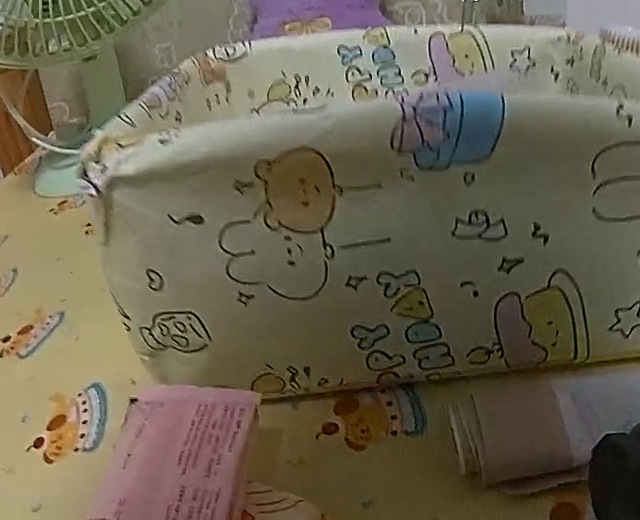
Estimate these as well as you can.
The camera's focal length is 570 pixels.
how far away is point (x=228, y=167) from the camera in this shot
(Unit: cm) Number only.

14.2

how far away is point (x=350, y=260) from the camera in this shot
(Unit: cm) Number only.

15.8

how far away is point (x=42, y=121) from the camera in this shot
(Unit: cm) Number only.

63.5

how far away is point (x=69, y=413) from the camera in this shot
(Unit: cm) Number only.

20.7

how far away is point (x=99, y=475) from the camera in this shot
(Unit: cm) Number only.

17.7

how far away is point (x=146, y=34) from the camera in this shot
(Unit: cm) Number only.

60.3

